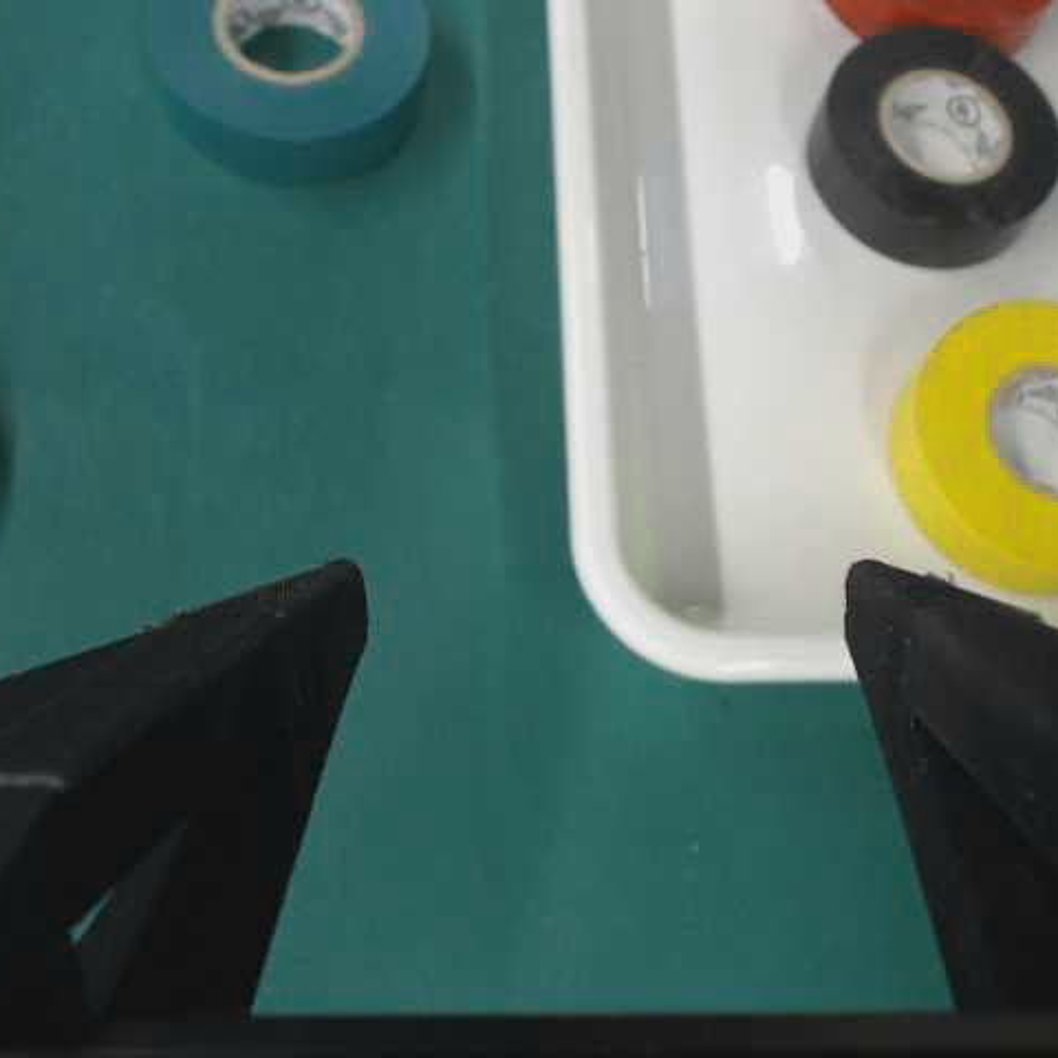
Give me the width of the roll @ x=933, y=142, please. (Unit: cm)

Approx. 6.3cm.

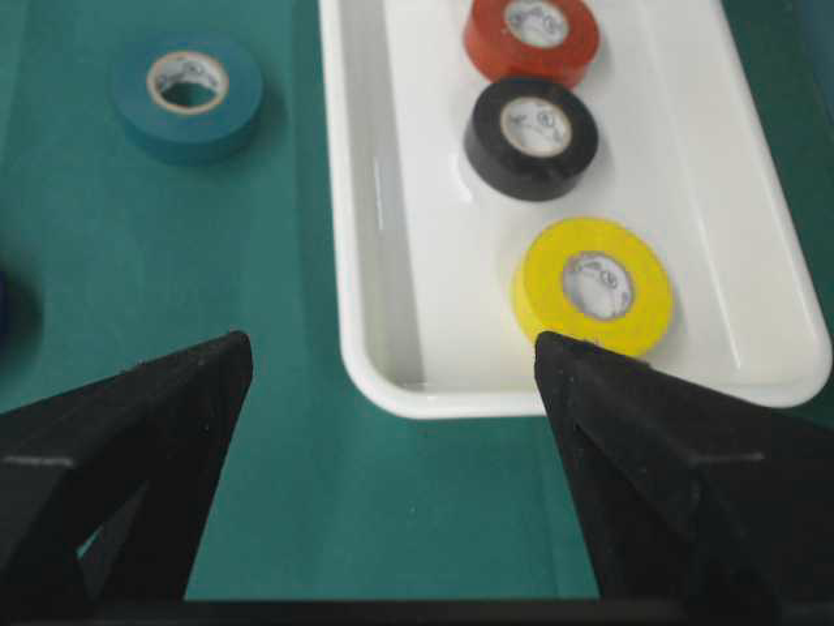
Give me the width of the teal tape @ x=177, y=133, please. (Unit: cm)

Approx. 6.7cm.

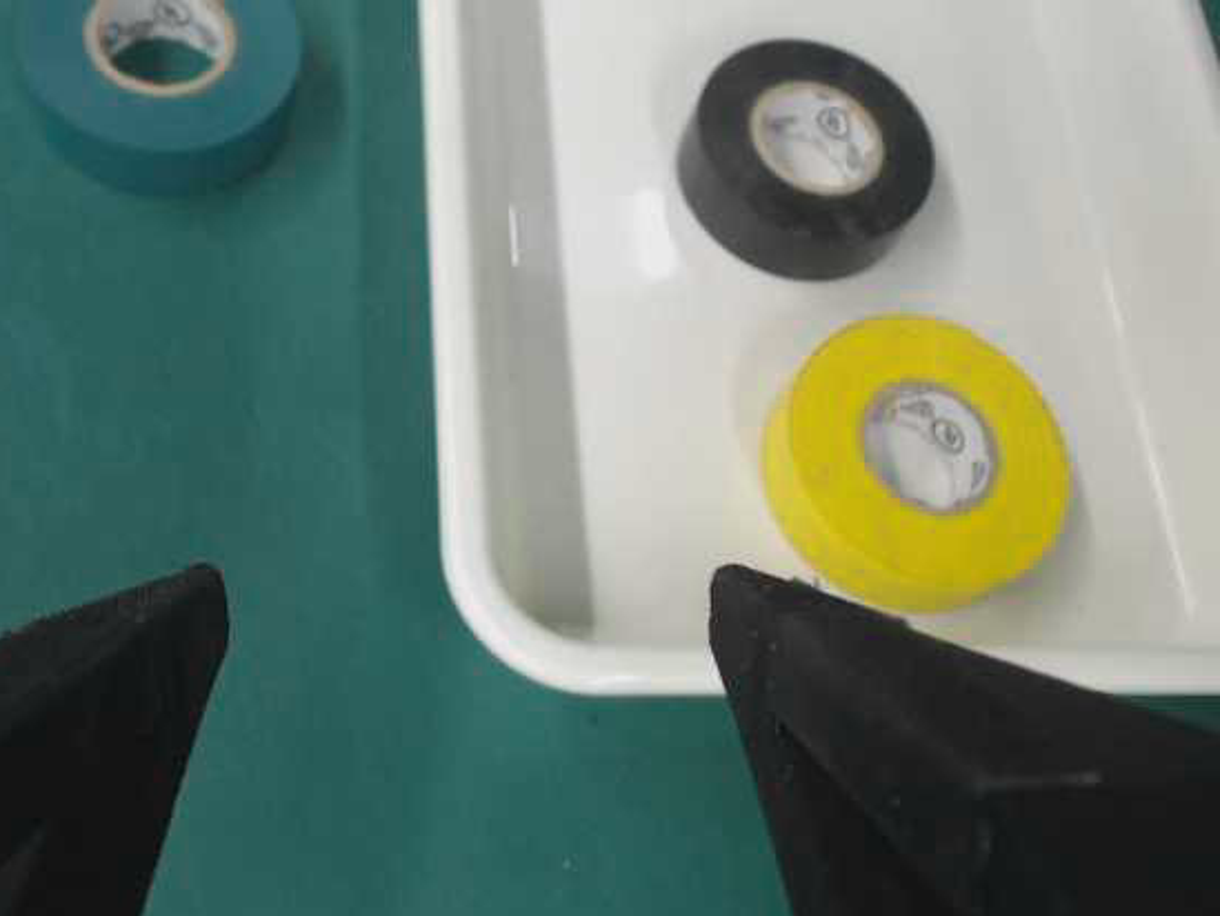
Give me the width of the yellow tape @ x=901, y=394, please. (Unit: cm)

Approx. 7.1cm.

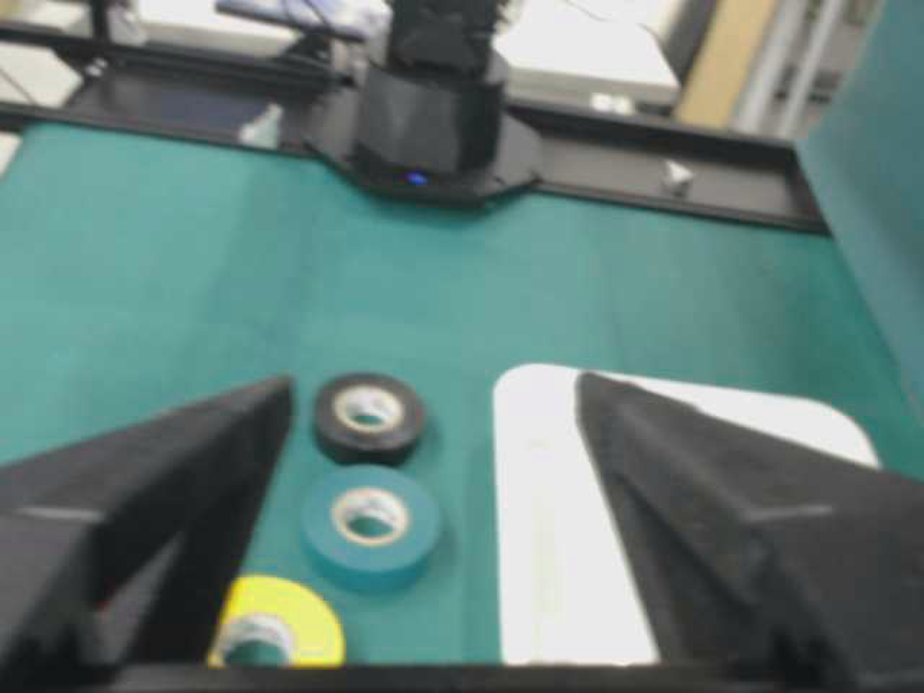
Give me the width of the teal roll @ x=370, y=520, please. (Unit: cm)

Approx. 6.8cm.

